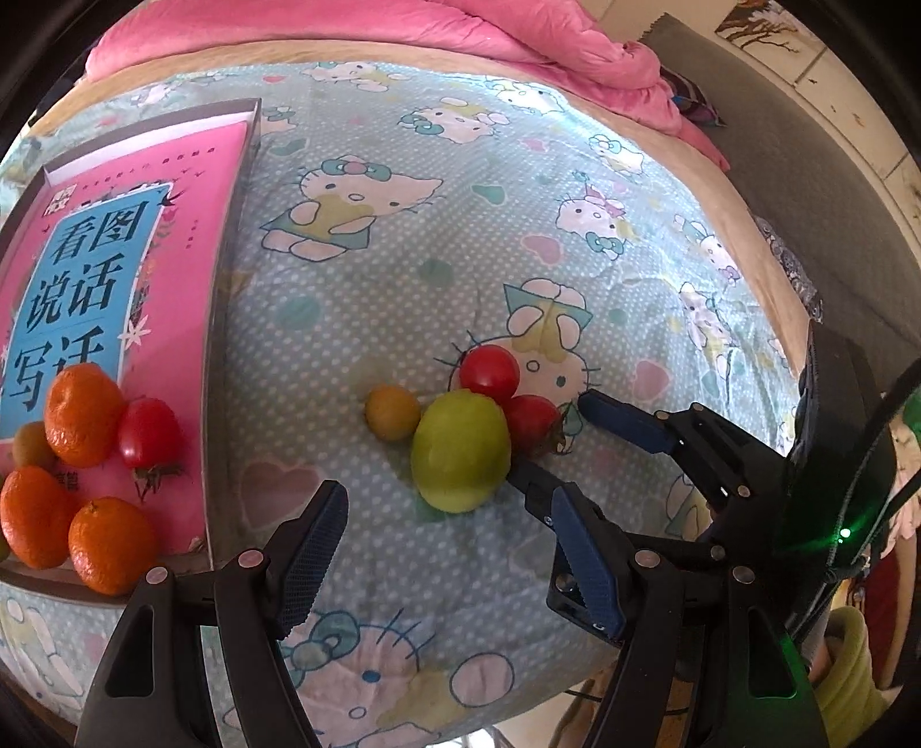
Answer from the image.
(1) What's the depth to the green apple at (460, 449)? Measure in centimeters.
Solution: approximately 13.4 cm
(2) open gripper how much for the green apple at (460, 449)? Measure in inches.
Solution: approximately 1.6 in
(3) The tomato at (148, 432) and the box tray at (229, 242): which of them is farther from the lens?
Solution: the box tray
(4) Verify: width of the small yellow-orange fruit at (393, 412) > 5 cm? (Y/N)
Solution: N
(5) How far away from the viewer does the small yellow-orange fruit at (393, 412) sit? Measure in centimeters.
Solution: approximately 14.3 cm
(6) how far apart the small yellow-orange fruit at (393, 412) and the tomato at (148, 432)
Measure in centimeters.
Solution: approximately 9.8 cm
